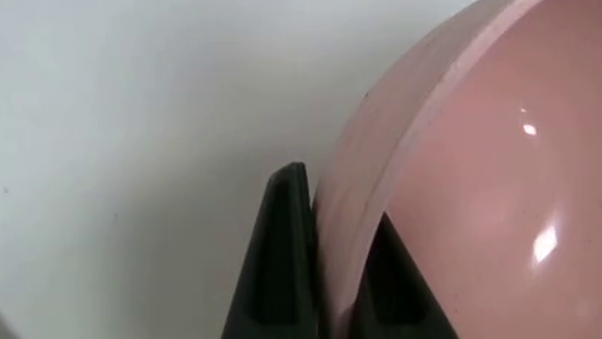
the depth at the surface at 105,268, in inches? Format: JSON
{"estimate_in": 6.8}
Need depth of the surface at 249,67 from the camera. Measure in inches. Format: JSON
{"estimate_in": 8.4}
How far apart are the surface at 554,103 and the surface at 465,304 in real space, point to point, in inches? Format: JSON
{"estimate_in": 2.7}
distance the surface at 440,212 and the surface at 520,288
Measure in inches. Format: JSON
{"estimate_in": 1.6}
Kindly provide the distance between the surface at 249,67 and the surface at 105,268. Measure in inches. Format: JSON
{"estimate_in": 4.1}
